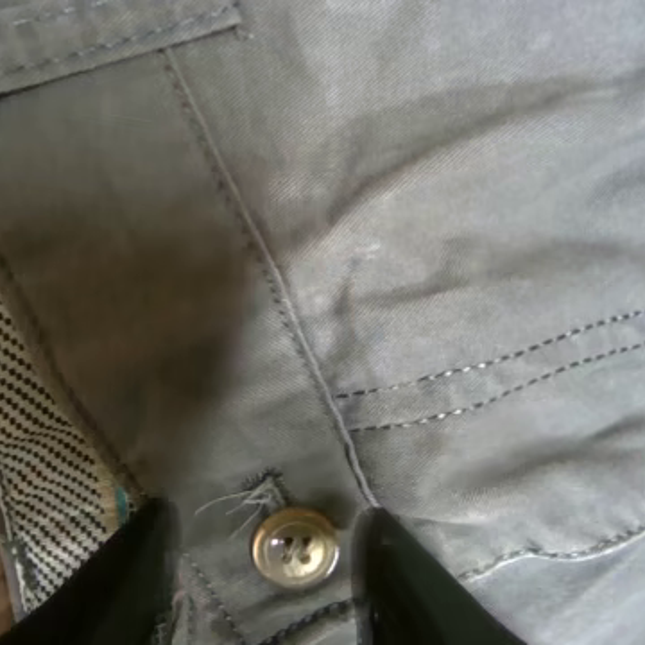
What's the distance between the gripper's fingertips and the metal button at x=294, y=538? 0.019 m
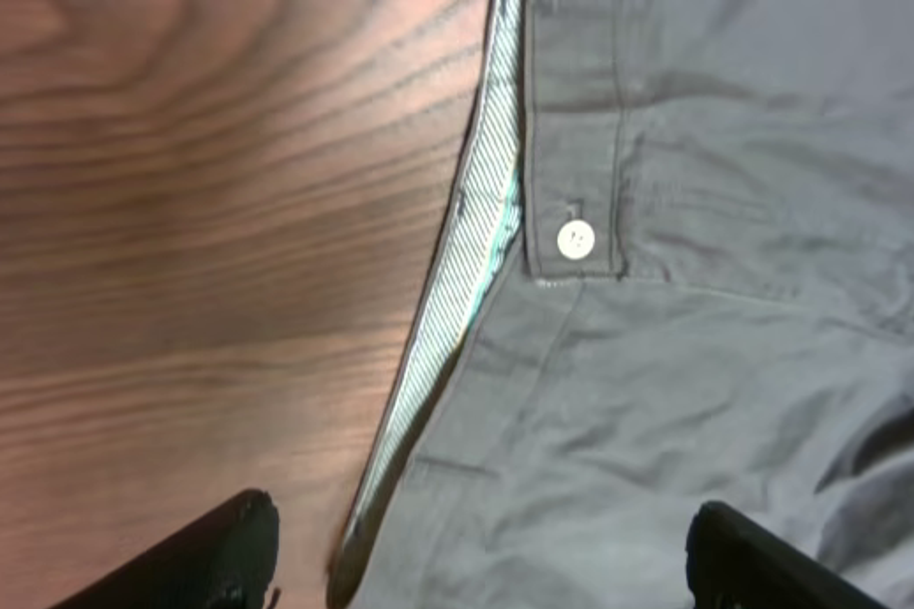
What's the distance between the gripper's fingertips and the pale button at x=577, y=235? 0.171 m
